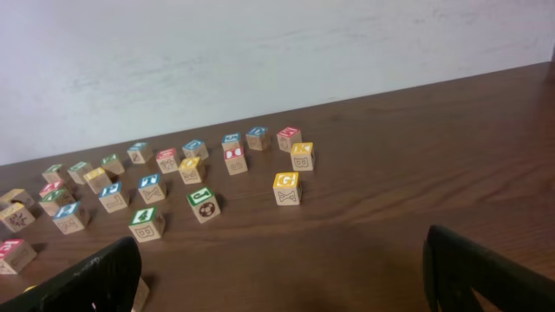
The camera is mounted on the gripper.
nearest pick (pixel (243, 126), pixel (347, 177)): pixel (347, 177)
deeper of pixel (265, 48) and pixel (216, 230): pixel (265, 48)
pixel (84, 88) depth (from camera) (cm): 58.7
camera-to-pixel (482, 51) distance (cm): 57.8
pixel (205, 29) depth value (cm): 53.8
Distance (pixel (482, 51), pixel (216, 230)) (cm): 63.3
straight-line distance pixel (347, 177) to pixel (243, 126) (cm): 28.5
